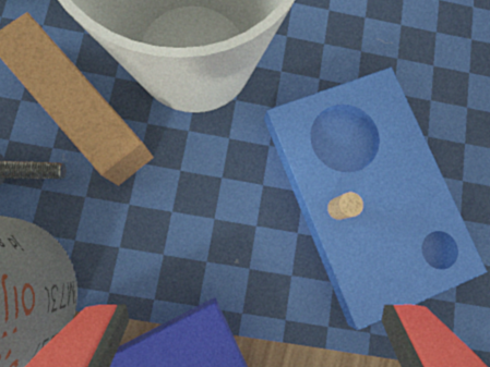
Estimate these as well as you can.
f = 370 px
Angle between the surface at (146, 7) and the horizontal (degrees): 80
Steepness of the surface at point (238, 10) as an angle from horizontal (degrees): 80
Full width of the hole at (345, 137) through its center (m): 0.03
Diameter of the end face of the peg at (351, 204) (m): 0.01
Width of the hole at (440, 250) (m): 0.02
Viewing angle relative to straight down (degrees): 11
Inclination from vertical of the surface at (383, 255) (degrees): 90
